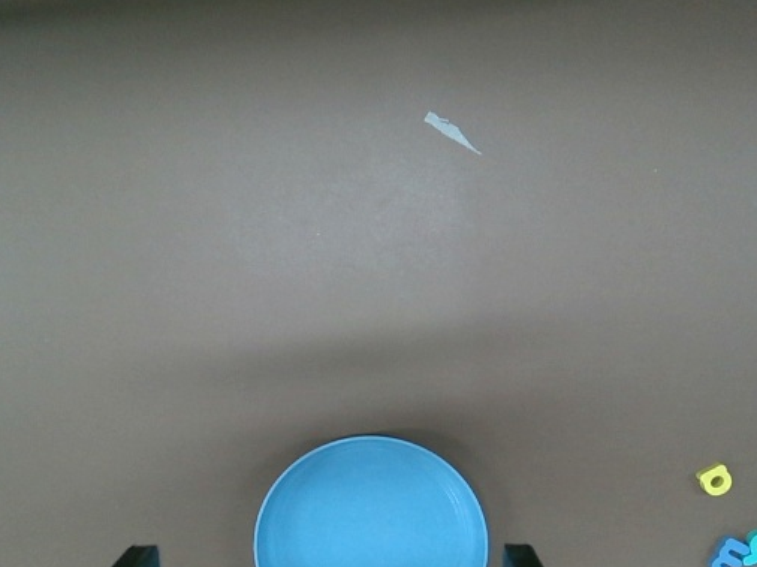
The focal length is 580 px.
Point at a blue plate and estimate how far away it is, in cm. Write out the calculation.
Position in the image: (373, 533)
Endpoints: (255, 546), (486, 546)
Span in pixels = 486 − 255 = 231 px
True span ≈ 19.8 cm
Distance from the camera = focal length × true span ÷ span in pixels = 580 × 19.8 ÷ 231 = 49.7 cm
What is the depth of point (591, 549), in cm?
51.6
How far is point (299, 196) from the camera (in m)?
0.483
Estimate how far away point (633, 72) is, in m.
0.469
